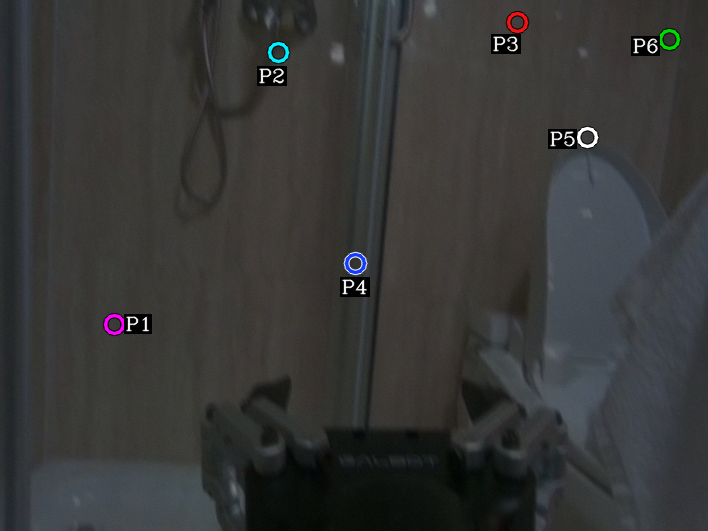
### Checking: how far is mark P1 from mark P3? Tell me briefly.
About 54.0 inches, straight-line.

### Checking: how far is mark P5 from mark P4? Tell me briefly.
Close to 37.3 inches.

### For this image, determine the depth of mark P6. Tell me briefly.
About 49.3 inches from the camera.

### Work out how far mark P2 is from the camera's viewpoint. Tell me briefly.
About 40.2 inches from the camera.

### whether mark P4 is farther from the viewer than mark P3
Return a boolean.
false

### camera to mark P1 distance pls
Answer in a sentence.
The depth is 37.8 inches.

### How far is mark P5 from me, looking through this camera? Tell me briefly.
Looks like 47.3 inches.

